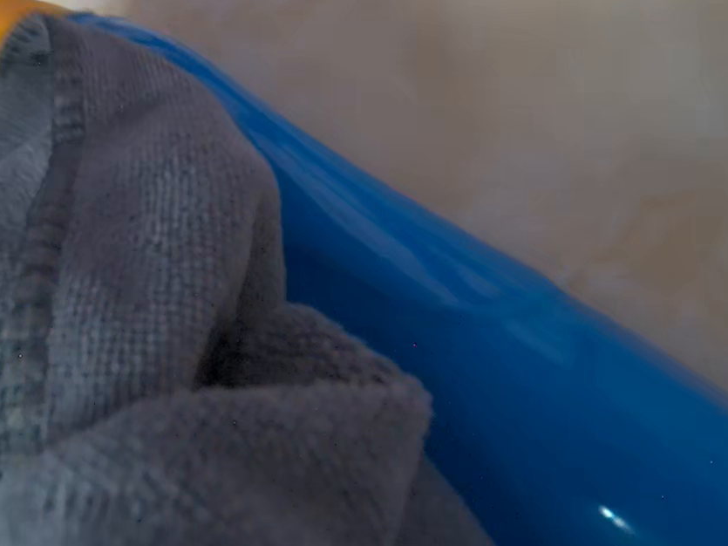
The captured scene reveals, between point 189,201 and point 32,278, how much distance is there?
2.4 cm

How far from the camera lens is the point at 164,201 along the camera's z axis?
7.8 centimetres

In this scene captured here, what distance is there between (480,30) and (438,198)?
39mm

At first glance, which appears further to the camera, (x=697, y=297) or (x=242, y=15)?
(x=242, y=15)

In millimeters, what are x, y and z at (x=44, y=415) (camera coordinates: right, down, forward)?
(-38, 16, 64)

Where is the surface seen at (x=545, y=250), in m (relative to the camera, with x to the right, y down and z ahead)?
(0.038, -0.006, 0.155)

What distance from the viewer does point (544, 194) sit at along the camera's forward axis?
15.4 centimetres

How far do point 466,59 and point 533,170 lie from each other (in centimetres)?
3.0

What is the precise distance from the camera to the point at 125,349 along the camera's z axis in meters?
0.068

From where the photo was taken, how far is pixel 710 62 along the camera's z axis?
0.471 feet

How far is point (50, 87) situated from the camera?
8.6cm

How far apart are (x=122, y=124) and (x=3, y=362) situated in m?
0.038

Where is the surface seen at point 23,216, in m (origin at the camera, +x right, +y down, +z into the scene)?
(-0.047, -0.007, 0.072)

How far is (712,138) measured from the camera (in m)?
0.145

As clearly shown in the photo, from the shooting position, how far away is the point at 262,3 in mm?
172

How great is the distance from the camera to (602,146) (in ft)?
0.493

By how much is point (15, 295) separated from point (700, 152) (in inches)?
5.38

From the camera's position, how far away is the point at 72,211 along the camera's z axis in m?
0.074

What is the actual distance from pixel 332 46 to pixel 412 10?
0.073 feet
